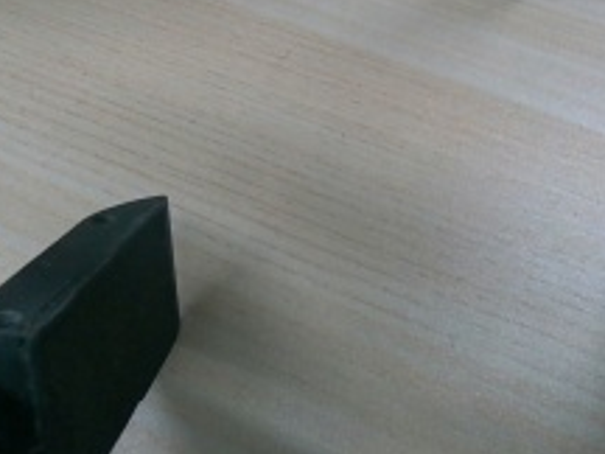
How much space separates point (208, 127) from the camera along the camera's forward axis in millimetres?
161

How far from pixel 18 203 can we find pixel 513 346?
122 millimetres

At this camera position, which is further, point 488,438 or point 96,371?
point 488,438

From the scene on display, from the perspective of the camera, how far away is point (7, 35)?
0.181 m

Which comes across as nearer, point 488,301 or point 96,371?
point 96,371

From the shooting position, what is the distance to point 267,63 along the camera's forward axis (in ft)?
0.550

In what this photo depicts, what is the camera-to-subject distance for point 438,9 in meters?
0.171

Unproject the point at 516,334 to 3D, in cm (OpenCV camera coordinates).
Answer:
(4.7, 2.4, 13.1)

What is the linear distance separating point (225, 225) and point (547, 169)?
81 mm

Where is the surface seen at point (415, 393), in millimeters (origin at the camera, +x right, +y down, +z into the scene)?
(24, 35, 129)

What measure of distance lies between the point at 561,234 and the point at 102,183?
113 mm

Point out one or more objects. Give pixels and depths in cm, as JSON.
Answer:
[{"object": "table", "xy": [413, 133], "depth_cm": 15.5}]

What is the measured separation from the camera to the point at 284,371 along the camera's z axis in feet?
0.436

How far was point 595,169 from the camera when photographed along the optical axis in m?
0.146

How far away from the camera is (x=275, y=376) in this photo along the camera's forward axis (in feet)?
0.435

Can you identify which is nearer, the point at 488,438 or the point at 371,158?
the point at 488,438

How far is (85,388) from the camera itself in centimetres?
8.0
